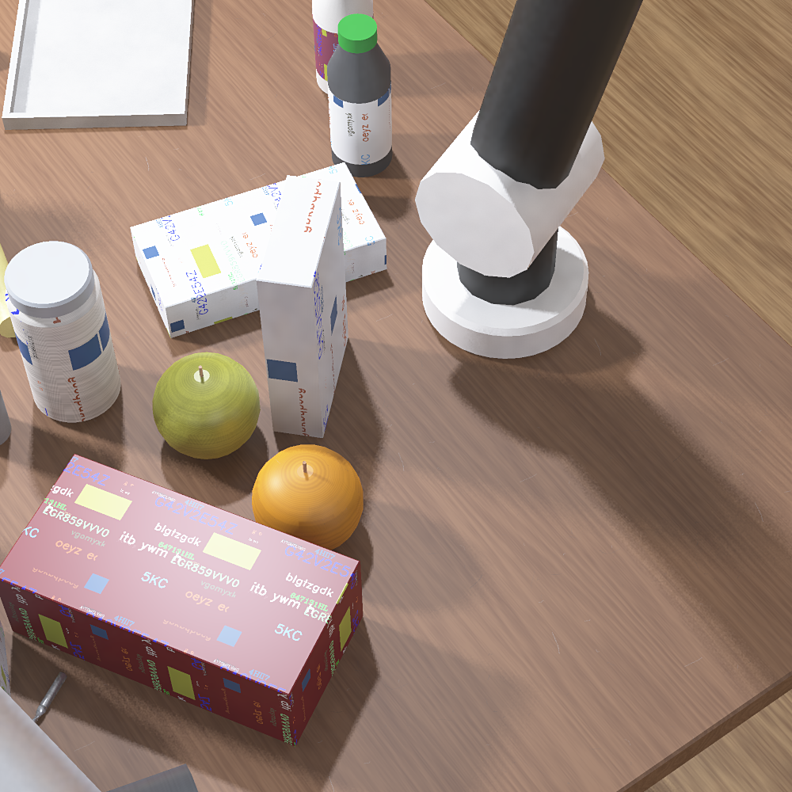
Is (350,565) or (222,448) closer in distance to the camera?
(350,565)

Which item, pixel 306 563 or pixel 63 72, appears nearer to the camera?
pixel 306 563

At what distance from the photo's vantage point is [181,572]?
118.0cm

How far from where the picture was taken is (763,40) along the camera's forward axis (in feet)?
9.003

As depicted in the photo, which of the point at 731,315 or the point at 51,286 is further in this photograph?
the point at 731,315

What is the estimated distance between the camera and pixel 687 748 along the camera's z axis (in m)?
1.184

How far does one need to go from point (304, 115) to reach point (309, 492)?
0.430m

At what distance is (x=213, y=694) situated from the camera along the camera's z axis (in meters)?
1.175

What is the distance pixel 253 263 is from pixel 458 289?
15.7cm

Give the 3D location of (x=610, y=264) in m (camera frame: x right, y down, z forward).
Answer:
(0.168, -0.103, 1.427)

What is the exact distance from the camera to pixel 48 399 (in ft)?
4.318

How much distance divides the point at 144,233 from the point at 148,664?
0.372 metres

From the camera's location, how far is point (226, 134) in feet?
4.973

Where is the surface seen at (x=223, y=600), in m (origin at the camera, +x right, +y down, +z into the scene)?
(-0.110, 0.131, 1.167)

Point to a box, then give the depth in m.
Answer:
(183, 597), 1.168 m

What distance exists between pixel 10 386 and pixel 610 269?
46.8 cm

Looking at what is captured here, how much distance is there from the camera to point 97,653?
1204mm

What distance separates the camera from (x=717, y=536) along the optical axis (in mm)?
1277
